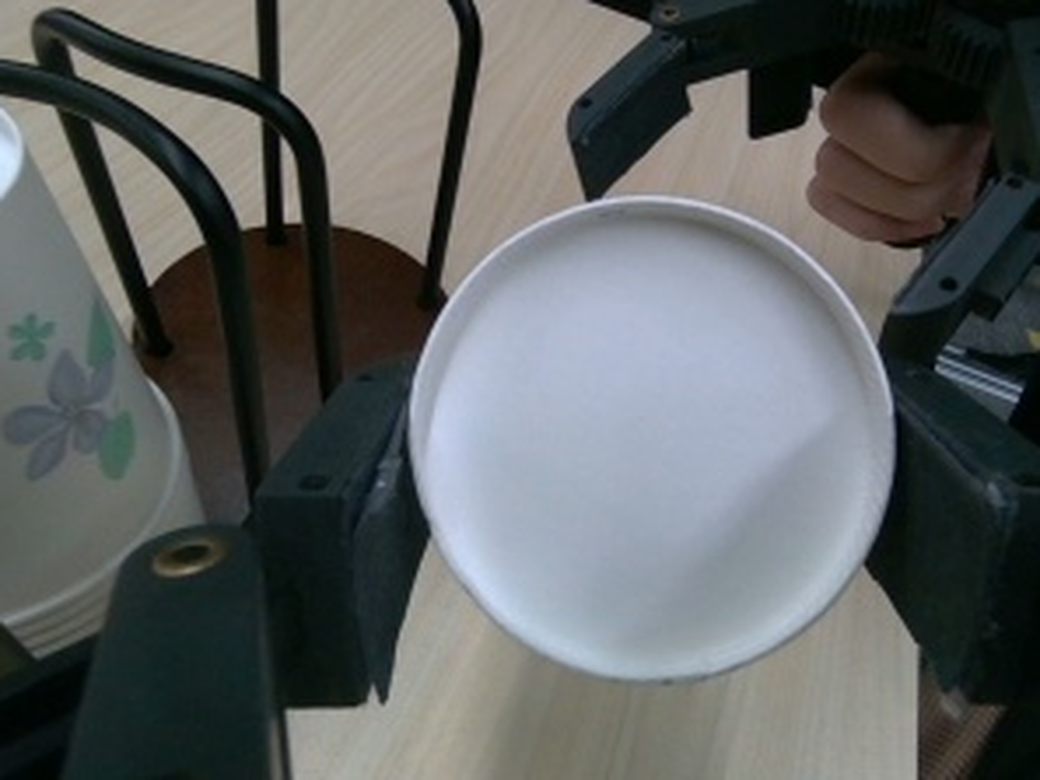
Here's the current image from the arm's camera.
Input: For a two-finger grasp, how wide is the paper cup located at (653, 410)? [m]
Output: My estimate is 0.051m.
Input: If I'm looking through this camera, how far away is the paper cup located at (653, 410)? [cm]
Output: About 8.3cm.
